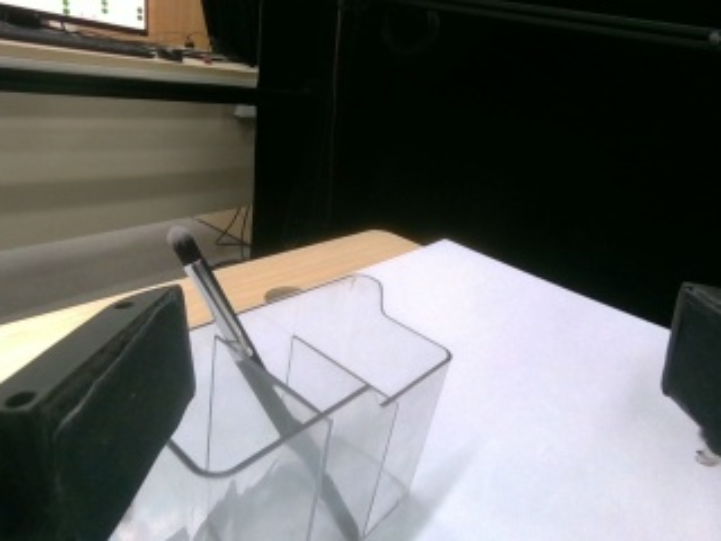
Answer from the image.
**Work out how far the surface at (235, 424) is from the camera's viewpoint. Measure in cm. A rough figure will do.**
18 cm

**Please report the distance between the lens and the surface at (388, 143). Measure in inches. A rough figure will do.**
57 in

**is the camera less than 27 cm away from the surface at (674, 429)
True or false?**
False

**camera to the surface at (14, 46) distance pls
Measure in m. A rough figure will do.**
1.14 m

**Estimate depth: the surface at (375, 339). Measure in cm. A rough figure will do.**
24 cm

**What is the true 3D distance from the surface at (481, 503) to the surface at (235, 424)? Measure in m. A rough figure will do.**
0.15 m

